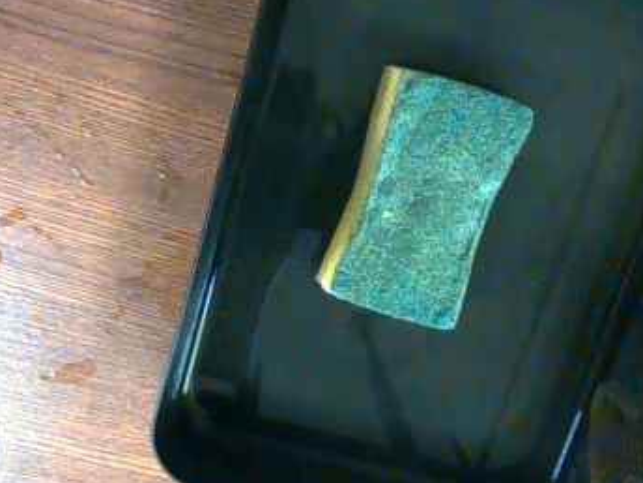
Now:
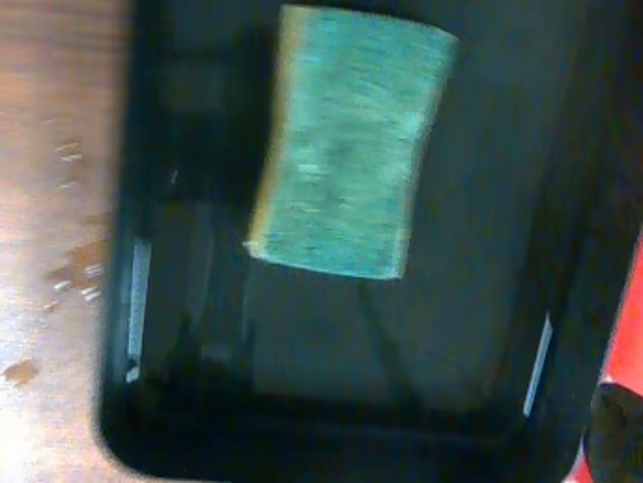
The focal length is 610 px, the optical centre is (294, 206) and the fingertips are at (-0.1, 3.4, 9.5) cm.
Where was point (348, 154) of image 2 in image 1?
[427, 209]
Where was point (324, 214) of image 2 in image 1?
[396, 260]
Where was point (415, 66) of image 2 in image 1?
[499, 136]
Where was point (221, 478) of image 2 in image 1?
out of view
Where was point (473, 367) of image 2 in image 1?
[512, 426]
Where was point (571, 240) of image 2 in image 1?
[619, 316]
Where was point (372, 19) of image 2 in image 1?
[466, 88]
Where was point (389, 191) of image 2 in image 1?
[458, 248]
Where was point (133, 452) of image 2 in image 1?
[179, 461]
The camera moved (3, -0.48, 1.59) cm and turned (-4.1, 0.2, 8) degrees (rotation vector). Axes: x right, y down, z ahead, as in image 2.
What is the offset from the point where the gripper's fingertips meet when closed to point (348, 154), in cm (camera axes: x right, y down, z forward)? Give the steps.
In image 1: (427, 209)
Lens distortion: small
Corrected for the turn = (427, 209) rotated by (4.1, -0.2, -8) degrees = (421, 147)
Disparity in x = 421 − 348 = 73 px
Pixels from centre = 421 − 294 = 127 px
Depth = (focal length × move right − pixels from centre × move ahead) / disparity = (610 × 3 − 127 × 1.59) / 73 = (1830 − 201.93) / 73 = 1628.07 / 73 = 22.3 cm
Right of the camera = (x − centre x) × depth / focal length = (348 − 294) × 22.3 / 610 = 2.0 cm
Down from the camera = (y − centre y) × depth / focal length = (154 − 206) × 22.3 / 610 = -1.9 cm
From the fingertips = (right, down, depth) − fingertips = (2.0, -1.9, 22.3) − (-0.1, 3.4, 9.5) = (2.1, -5.3, 12.8) cm
If I closed now, would that point be between the fingertips? no
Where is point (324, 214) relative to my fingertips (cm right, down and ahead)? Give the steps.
In image 1: (396, 260)
Lens distortion: small
Corrected for the turn = (396, 260) rotated by (4.1, -0.2, -8) degrees = (397, 202)
Disparity in x = 397 − 324 = 73 px
Pixels from centre = 397 − 294 = 103 px
Depth = (focal length × move right − pixels from centre × move ahead) / disparity = (610 × 3 − 103 × 1.59) / 73 = (1830 − 163.77) / 73 = 1666.23 / 73 = 22.8 cm
Right of the camera = (x − centre x) × depth / focal length = (324 − 294) × 22.8 / 610 = 1.1 cm
Down from the camera = (y − centre y) × depth / focal length = (214 − 206) × 22.8 / 610 = 0.3 cm
From the fingertips = (right, down, depth) − fingertips = (1.1, 0.3, 22.8) − (-0.1, 3.4, 9.5) = (1.2, -3.1, 13.3) cm
If I closed now, would that point be between the fingertips? no
